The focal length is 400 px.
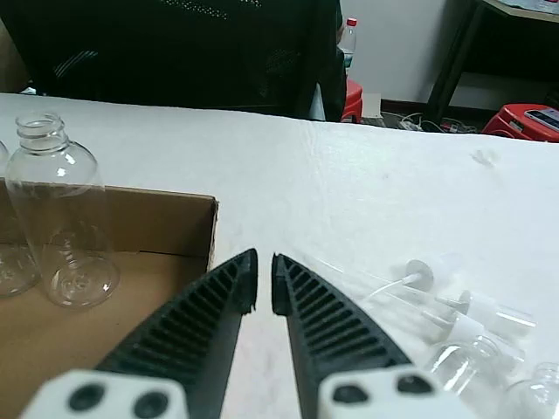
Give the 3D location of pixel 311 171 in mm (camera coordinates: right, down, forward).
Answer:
(37, -35, 418)

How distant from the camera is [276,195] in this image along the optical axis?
38.3 centimetres

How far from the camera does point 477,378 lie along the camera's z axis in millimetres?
250

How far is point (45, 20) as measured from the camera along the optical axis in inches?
20.44

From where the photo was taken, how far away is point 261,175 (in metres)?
0.407

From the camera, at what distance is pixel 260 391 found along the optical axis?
23.8cm

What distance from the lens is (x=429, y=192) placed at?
402 millimetres

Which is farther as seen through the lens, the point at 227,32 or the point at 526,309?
the point at 227,32

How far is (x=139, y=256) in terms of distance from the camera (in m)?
0.309

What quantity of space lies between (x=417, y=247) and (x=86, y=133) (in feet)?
1.214

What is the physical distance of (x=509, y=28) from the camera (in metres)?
1.553

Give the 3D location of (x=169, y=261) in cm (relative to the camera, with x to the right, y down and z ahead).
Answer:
(-8.3, 4.4, 30.8)

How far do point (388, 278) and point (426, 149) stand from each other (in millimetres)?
217

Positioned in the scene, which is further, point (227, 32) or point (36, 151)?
point (227, 32)

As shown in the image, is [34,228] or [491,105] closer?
[34,228]

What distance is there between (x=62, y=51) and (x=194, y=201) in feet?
1.384

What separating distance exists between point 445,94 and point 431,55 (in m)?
0.175
